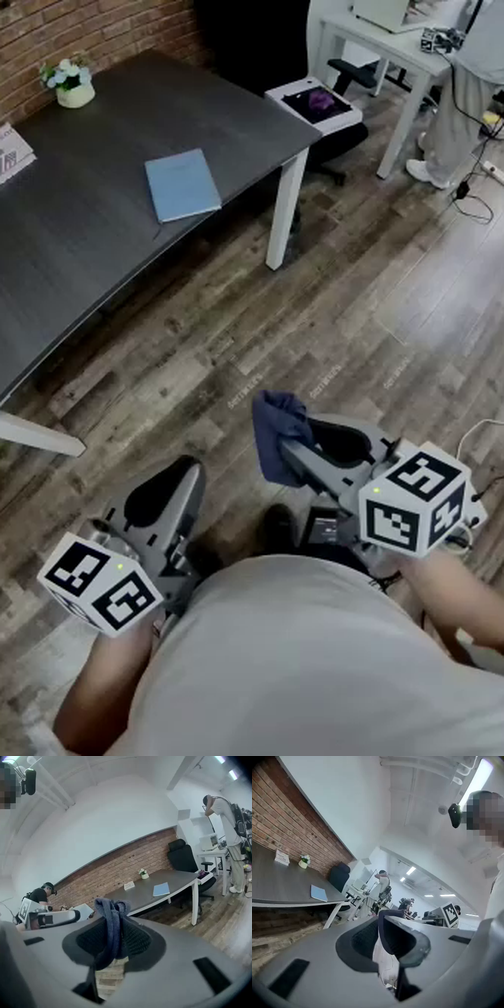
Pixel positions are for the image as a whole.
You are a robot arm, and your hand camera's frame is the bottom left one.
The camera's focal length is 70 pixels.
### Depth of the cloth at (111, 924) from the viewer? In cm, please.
I'd say 9.4 cm.

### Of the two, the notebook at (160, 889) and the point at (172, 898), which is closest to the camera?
The closer one is the notebook at (160, 889).

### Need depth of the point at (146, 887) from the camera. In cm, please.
Close to 93.0 cm.

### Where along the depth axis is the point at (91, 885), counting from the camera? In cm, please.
I'd say 136.0 cm.

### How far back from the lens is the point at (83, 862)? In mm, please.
The depth is 1126 mm.

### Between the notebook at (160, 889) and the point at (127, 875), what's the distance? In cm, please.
Around 76.5 cm.

